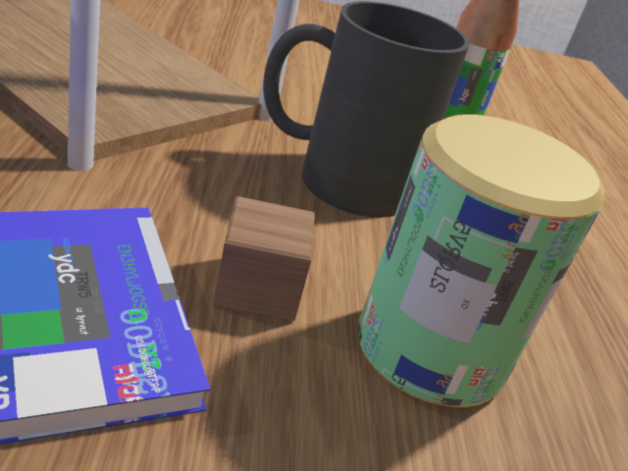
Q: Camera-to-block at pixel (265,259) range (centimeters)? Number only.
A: 30.5
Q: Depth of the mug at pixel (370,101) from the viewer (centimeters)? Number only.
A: 37.8
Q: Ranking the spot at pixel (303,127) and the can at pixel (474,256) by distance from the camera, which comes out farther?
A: spot at pixel (303,127)
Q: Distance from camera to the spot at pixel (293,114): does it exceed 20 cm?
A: Yes
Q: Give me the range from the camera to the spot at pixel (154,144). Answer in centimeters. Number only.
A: 43.2
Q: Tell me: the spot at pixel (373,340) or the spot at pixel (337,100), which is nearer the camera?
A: spot at pixel (373,340)
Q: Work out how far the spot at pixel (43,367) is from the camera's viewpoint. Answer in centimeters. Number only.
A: 25.6
